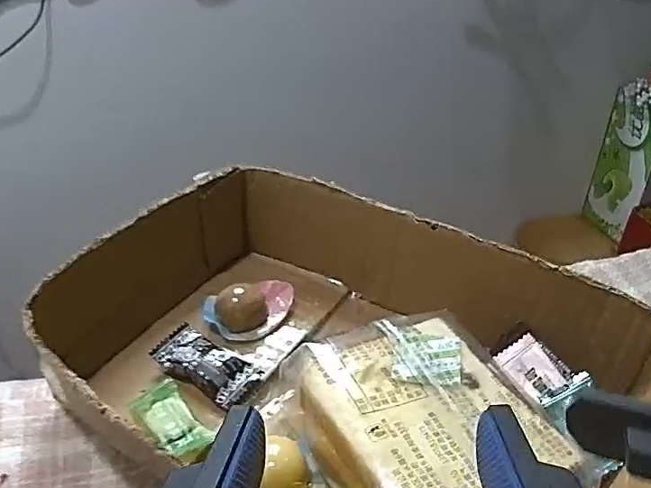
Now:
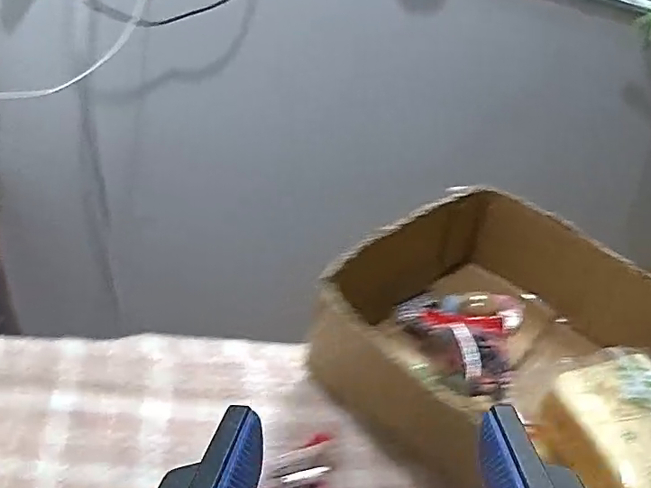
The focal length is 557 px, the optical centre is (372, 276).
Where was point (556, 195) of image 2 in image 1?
[416, 159]
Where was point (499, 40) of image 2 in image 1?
[308, 11]
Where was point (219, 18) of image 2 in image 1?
[21, 58]
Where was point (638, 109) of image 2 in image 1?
[486, 51]
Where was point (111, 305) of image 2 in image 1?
out of view
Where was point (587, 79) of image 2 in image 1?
[418, 32]
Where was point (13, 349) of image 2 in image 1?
out of view
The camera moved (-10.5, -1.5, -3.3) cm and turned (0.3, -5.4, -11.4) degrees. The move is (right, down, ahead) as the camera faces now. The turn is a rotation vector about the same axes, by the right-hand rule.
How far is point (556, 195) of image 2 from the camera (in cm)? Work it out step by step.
Match in image 1: (416, 159)
Lens distortion: too large to triangulate
Depth by eye ≈ 74.7 cm
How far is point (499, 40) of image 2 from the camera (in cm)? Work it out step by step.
Match in image 1: (308, 11)
Lens distortion: too large to triangulate
Depth by eye ≈ 58.8 cm
